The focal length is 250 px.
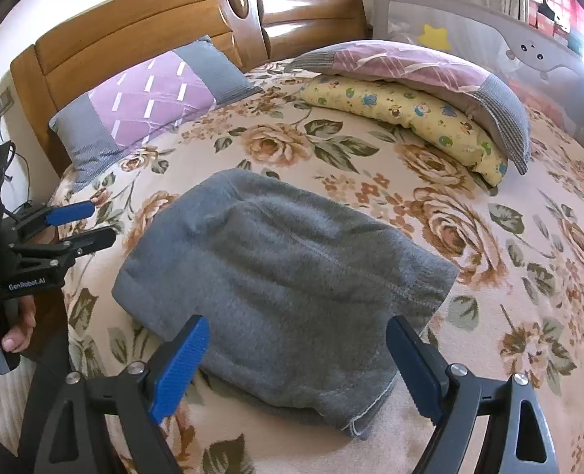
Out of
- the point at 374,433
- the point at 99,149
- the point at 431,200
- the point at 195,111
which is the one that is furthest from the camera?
the point at 195,111

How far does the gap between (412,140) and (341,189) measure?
0.724ft

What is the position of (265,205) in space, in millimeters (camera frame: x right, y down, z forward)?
(-29, -35, 272)

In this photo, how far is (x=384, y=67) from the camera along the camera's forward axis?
381 millimetres

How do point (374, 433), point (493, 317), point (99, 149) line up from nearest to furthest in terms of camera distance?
point (374, 433), point (493, 317), point (99, 149)

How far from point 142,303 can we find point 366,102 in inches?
20.12

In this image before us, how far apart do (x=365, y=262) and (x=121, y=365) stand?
286 mm

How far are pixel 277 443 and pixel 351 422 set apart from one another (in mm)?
94

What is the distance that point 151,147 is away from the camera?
0.550m

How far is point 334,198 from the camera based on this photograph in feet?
1.154

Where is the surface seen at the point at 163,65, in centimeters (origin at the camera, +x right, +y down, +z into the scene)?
(-40.7, -54.8, 56.8)

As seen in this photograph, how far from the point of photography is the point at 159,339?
0.747 ft

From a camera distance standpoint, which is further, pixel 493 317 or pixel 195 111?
pixel 195 111

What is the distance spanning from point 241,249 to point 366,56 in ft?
1.532

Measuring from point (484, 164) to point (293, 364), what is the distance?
1.409ft

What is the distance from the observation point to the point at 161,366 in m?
0.074

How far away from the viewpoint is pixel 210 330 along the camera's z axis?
20.0 cm

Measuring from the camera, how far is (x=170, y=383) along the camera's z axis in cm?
7.1

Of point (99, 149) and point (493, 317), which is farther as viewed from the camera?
point (99, 149)

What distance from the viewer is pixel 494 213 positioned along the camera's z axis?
0.964 feet

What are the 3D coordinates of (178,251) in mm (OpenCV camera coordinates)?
(-124, 15, 252)

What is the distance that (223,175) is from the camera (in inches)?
12.43

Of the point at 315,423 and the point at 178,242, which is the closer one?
the point at 315,423
